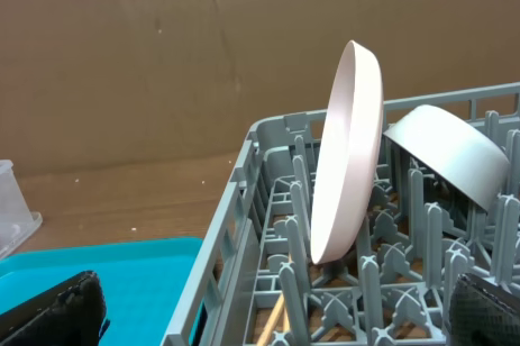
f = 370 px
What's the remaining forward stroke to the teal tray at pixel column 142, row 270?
approx. 24.0 cm
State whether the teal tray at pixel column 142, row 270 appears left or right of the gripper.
left
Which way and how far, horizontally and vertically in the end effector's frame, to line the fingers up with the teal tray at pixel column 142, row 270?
left 14.8 cm, down 20.7 cm
